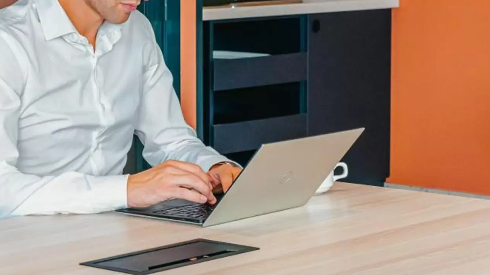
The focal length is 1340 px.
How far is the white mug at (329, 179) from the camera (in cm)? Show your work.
Edge pixels: (345, 162), (319, 194)
True size ≈ 7.4 cm
Size in the image = √((345 - 319)² + (194 - 162)²) = 41 px
Depth = focal length × true size / size in the image = 1340 × 7.4 / 41 = 241.9 cm
